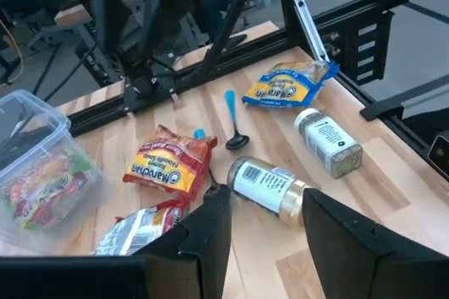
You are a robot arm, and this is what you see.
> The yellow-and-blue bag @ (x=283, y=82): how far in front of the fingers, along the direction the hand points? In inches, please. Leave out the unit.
15.6
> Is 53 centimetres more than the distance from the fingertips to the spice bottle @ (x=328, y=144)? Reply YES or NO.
YES
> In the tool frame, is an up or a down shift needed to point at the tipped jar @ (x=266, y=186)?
down
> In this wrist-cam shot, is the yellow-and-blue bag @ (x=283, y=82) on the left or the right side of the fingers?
right
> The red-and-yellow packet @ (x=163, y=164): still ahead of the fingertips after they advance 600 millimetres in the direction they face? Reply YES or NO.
NO
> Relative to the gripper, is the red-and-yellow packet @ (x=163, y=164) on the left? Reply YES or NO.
YES
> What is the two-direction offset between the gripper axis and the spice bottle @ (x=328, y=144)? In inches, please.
3.9 right and 2.2 down
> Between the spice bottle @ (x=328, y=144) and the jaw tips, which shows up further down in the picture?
the jaw tips
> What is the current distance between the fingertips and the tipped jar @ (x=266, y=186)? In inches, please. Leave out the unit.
8.7
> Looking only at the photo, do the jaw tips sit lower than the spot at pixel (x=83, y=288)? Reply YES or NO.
NO
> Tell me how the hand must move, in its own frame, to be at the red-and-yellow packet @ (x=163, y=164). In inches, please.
5.4 left, 4.0 down and 11.4 forward
